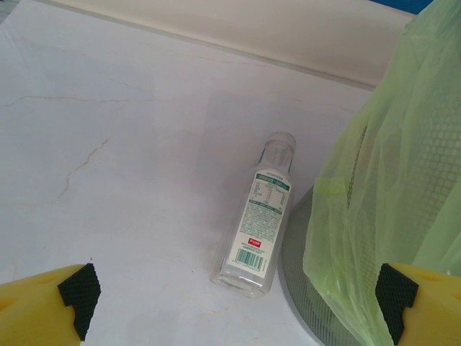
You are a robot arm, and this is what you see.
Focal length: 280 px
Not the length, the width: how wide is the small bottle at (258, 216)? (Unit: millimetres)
50 millimetres wide.
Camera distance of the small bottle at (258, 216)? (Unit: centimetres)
Looks like 28.9 centimetres.
